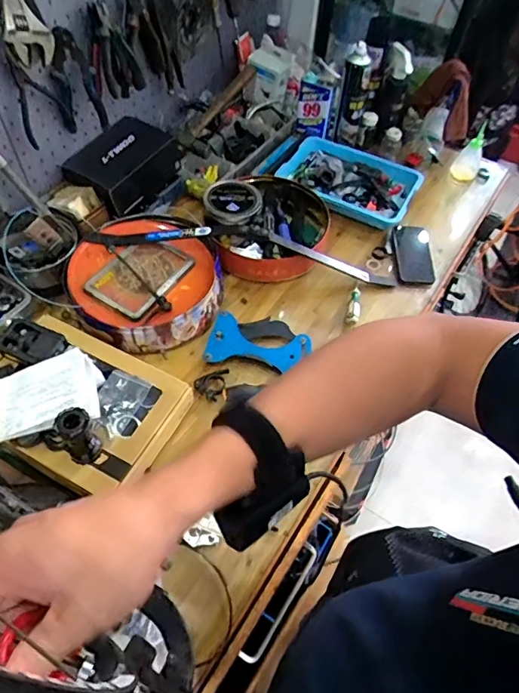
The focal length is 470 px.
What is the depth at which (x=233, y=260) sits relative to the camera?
982mm

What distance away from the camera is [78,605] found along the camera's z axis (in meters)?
0.235

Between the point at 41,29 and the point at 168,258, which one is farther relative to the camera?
the point at 168,258

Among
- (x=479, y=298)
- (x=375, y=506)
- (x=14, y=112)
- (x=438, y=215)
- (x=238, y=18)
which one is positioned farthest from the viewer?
(x=479, y=298)

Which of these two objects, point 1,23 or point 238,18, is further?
point 238,18

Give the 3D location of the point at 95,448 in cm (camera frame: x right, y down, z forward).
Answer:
(-24.8, 15.3, 71.0)

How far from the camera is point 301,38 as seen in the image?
51.78 inches

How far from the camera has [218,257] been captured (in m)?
0.950

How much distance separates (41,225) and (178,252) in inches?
10.01

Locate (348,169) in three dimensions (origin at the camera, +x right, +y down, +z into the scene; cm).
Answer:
(23.2, -46.4, 123.3)

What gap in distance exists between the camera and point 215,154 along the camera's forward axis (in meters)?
1.160

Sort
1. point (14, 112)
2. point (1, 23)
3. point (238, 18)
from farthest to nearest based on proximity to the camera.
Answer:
1. point (238, 18)
2. point (14, 112)
3. point (1, 23)

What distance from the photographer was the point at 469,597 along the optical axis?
27.0cm

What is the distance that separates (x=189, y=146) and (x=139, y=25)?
0.852 ft

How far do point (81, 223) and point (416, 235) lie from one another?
2.532 ft

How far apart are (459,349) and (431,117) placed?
126.2 centimetres

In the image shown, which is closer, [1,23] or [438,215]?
[1,23]

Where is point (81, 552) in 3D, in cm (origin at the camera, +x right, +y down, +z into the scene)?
(-9.0, 10.5, 23.9)

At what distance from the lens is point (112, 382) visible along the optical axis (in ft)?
2.583

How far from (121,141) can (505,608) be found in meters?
1.045

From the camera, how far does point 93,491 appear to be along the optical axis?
27.23 inches

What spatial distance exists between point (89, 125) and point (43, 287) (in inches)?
13.90

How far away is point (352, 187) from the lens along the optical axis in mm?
1217
